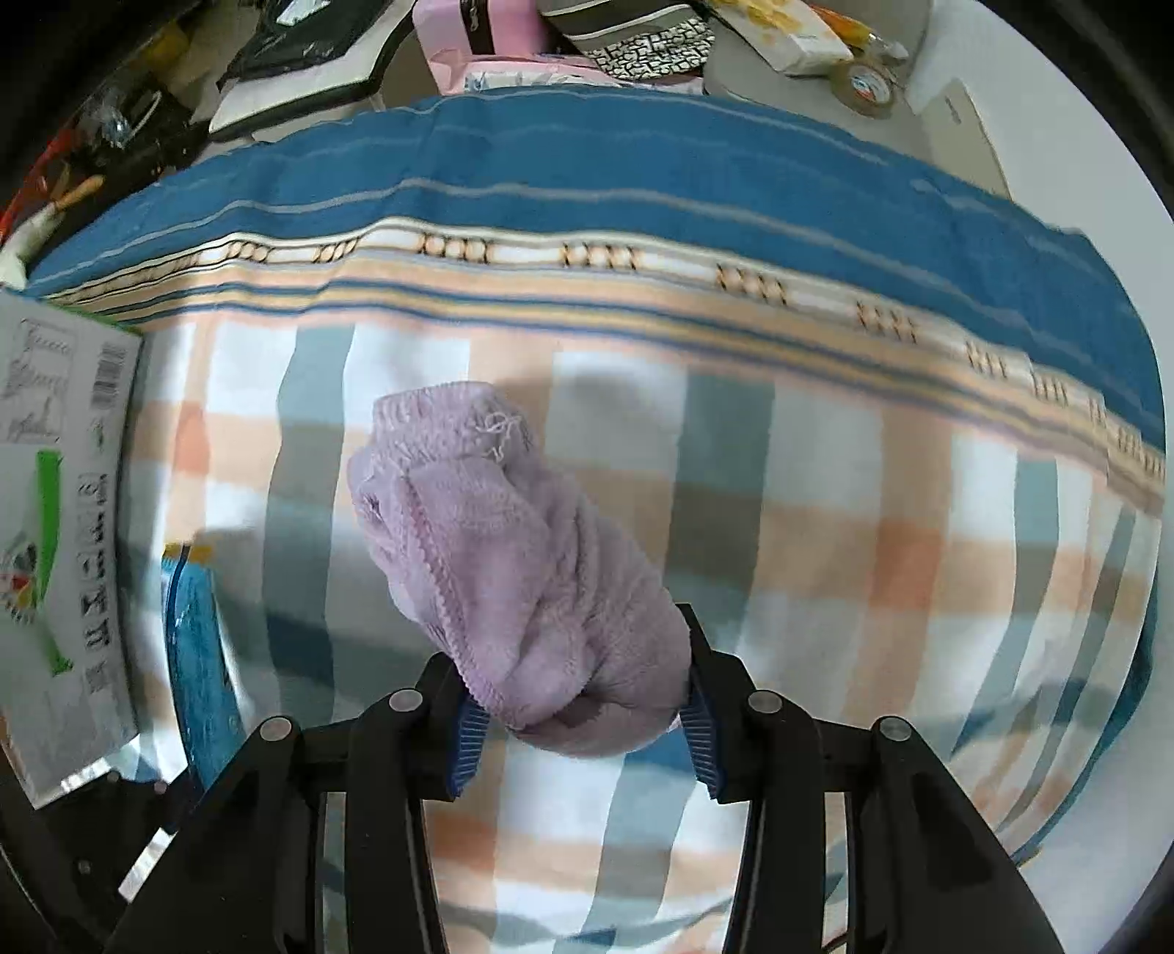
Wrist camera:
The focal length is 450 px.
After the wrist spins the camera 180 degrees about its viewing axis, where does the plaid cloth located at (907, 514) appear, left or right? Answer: left
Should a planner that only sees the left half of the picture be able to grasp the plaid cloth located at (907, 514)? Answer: no
